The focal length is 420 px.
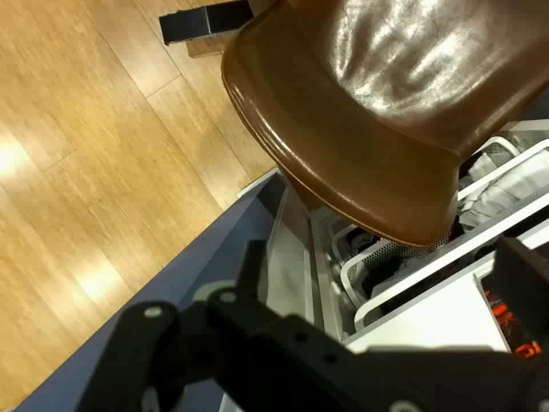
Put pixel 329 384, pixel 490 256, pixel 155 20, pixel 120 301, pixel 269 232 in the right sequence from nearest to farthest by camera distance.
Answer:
pixel 329 384, pixel 490 256, pixel 269 232, pixel 155 20, pixel 120 301

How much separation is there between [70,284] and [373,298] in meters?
1.261

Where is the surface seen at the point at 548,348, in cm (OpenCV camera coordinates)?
(5.7, 3.0, 8.4)

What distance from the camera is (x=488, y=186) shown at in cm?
75.0

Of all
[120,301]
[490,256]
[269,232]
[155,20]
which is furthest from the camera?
[120,301]

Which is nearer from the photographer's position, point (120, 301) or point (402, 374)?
point (402, 374)

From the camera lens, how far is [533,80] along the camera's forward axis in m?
0.806

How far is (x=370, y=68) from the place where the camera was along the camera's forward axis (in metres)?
0.838

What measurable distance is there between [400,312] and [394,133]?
443mm

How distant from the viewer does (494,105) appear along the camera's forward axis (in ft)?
2.703

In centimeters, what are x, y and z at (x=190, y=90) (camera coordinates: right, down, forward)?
(-26.2, -36.3, 134.4)

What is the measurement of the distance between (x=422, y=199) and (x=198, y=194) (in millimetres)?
927

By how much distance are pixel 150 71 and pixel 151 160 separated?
0.278 meters

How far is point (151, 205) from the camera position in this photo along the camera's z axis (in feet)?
4.644

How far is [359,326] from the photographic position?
534 millimetres

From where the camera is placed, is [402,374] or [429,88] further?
[429,88]

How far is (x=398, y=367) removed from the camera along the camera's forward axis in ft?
0.291

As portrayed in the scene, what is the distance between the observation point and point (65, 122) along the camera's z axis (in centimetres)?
138.1

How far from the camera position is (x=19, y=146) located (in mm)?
1404

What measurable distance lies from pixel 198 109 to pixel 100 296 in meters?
0.729

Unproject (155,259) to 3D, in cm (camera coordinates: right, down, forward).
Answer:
(-40.0, 18.2, 145.0)

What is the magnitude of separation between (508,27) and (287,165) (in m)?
0.609

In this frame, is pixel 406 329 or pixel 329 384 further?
pixel 406 329
